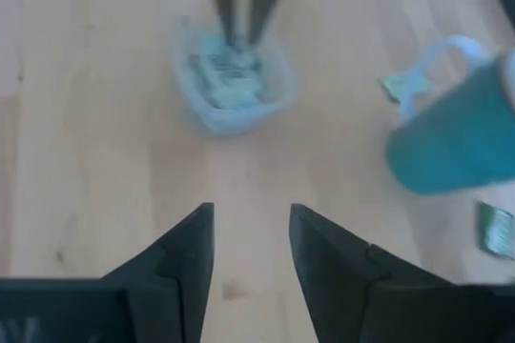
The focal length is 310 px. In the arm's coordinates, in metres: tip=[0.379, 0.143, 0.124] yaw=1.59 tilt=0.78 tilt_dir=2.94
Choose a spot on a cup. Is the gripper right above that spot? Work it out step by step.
Cup: at (458, 131)
Going straight down, the gripper lands at: (196, 262)
Offset right in the image ≈ 0.186 m
Offset up in the image ≈ 0.093 m
Image right, in the arm's axes = (cos(yaw), sin(yaw)) = (cos(1.59), sin(1.59)) = (-0.019, 1.000)
Image up, in the arm's axes = (-sin(yaw), cos(yaw)) = (-1.000, -0.019)
Move = offset right × image right + offset up × image up = 0.186 × (-0.019, 1.000) + 0.093 × (-1.000, -0.019) = (-0.097, 0.184) m
Target = tip + move = (0.379, 0.143) + (-0.097, 0.184) = (0.282, 0.327) m
Length of the move = √((-0.097)² + 0.184²) = 0.208 m
Lined up (within 0.02 m)? 0.208 ≥ 0.02, so no
